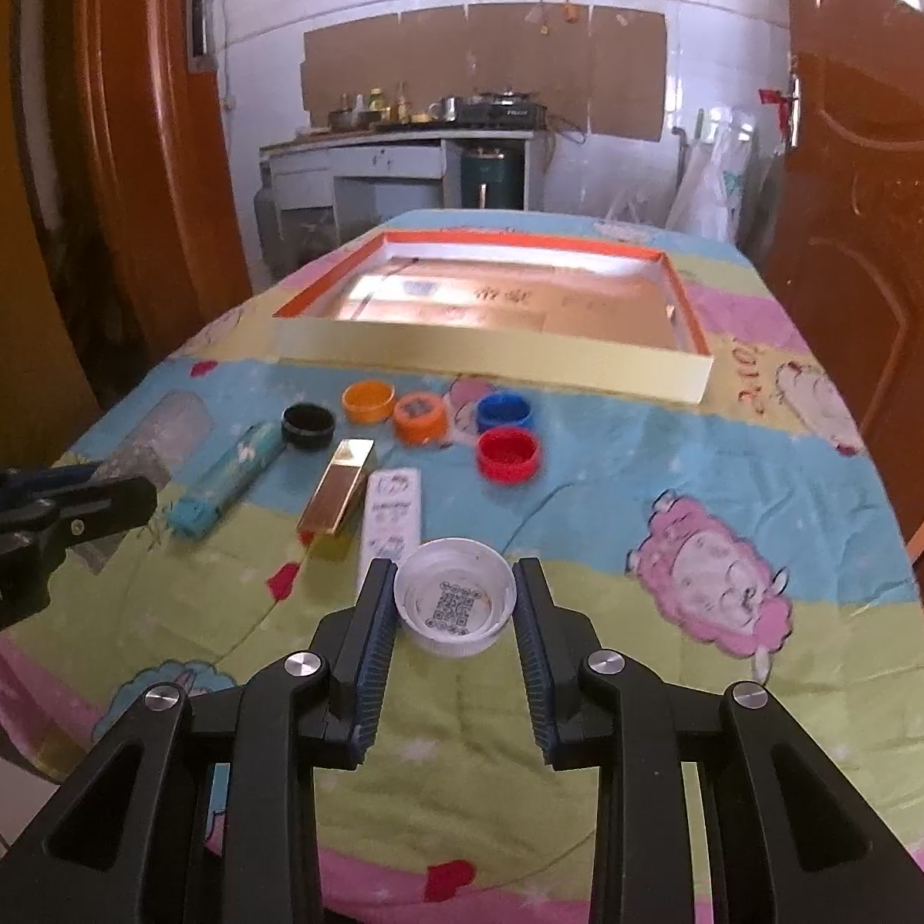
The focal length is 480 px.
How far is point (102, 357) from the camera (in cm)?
29.8
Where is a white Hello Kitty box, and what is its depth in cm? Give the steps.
Pixel: (391, 520)
Endpoints: (362, 526), (420, 532)
Apparent size = √((420 − 362)² + (532 − 526)²) = 58 px
True size ≈ 2.5 cm
Distance from the camera = focal length × true size / apparent size = 480 × 2.5 / 58 = 20.7 cm
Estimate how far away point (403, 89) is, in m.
1.818
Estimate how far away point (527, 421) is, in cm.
24.8
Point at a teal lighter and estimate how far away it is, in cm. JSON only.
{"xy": [233, 479], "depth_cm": 22.6}
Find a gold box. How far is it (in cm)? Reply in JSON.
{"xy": [338, 489], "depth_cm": 20.6}
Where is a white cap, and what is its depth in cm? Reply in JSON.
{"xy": [454, 606], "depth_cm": 11.3}
